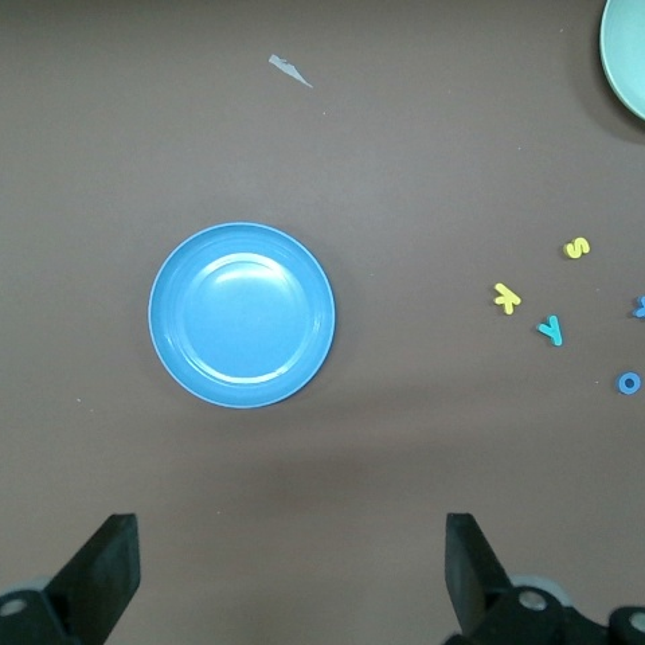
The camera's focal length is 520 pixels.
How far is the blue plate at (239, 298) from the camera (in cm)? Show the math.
True span ≈ 19.7 cm
Opposite edges: (242, 223), (242, 407)
Span in the image = 407 − 223 = 184 px
Distance from the camera = focal length × true span ÷ span in the image = 520 × 19.7 ÷ 184 = 55.7 cm
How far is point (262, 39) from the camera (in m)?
0.551
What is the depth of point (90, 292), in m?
0.570
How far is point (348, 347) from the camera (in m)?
0.581
